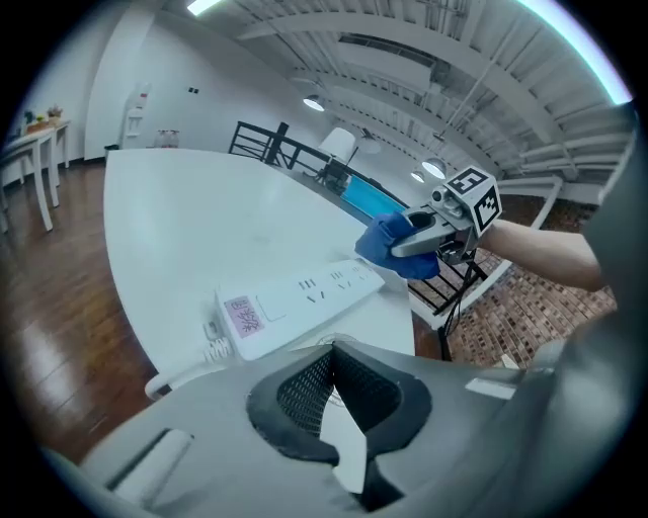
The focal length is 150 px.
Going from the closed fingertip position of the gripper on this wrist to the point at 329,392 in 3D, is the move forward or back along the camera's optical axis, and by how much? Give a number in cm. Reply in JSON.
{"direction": "back", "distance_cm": 2.1}

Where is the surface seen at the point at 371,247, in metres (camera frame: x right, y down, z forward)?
(0.066, -0.019, 0.222)

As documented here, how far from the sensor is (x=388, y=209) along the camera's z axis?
77.3 centimetres

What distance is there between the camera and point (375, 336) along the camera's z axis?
6.44 inches

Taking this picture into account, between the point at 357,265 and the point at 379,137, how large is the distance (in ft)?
17.10

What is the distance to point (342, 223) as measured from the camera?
0.44 meters

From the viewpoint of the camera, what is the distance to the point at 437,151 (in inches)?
112.43

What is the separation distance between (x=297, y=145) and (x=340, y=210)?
1.72m

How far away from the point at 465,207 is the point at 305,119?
5579 millimetres

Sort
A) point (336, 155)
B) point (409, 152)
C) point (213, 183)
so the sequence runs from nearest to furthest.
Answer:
point (213, 183)
point (336, 155)
point (409, 152)

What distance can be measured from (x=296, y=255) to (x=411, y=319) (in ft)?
0.70

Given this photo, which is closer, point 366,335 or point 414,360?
point 414,360

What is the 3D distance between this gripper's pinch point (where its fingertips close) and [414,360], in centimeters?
6.0

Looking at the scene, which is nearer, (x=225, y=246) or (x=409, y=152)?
(x=225, y=246)

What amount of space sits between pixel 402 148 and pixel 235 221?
199.89 inches

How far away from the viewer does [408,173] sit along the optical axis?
3793mm

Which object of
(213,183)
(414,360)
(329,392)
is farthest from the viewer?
(213,183)

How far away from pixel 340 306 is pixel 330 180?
3.441ft

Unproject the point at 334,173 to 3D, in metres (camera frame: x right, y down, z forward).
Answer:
(0.058, -0.642, 1.036)

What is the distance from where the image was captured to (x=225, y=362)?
0.08 meters

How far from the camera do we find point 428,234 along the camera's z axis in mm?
196

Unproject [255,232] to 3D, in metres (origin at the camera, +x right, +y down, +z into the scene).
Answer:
(-0.102, -0.040, 0.205)

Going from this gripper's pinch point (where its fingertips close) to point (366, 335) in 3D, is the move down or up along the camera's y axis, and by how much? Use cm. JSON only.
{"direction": "down", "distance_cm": 3.1}

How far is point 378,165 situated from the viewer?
400.7 cm

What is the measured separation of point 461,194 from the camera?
0.18m

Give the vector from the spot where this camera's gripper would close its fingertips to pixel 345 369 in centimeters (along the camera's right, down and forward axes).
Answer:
(0.4, 1.5, -2.8)
